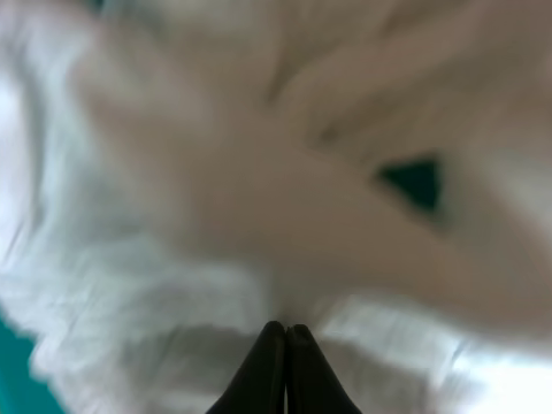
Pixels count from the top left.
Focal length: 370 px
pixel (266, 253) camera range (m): 0.089
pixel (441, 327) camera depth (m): 0.091
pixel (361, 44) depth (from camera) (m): 0.071
